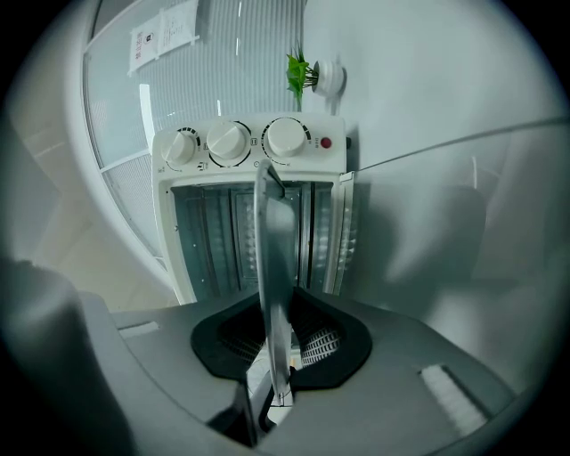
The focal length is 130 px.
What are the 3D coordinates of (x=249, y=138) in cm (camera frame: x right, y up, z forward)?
(-3.8, 9.1, 12.6)

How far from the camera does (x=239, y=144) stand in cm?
11.6

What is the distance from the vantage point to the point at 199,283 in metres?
0.200

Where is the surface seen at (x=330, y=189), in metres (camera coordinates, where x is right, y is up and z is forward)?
(0.059, 0.046, 0.167)

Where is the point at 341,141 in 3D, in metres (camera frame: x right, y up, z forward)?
(0.062, 0.093, 0.130)

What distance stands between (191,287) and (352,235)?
256 mm

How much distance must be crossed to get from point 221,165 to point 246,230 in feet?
0.938

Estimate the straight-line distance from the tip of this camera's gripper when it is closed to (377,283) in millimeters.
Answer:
103

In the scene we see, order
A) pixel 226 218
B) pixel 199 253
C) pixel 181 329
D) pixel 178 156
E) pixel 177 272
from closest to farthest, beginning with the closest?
pixel 181 329 → pixel 178 156 → pixel 177 272 → pixel 199 253 → pixel 226 218

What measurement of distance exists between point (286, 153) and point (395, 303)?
173 millimetres

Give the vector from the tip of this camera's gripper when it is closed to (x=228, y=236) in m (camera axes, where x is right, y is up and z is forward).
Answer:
(-0.151, 0.020, 0.248)

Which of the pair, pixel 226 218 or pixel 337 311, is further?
pixel 226 218

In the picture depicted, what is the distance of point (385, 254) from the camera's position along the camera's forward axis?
0.110 m

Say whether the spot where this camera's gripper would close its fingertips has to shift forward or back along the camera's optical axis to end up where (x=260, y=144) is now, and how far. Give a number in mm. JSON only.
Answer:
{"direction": "forward", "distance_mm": 21}

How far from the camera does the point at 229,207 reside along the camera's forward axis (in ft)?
1.124

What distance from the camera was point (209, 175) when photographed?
0.136 meters

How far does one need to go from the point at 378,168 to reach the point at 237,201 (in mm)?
352

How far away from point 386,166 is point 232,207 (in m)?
0.348

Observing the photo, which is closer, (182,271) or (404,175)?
(404,175)

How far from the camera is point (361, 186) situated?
0.486ft

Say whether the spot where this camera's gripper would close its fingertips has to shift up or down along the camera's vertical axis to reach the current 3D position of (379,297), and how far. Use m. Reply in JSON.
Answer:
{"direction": "down", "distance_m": 0.022}

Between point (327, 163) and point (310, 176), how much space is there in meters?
0.024

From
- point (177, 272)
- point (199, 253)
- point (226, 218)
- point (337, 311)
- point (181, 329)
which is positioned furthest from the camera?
point (226, 218)

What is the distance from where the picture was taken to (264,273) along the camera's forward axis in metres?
0.066

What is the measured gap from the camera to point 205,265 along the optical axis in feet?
0.722

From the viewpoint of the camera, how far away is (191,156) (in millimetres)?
123

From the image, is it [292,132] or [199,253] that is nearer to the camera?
[292,132]
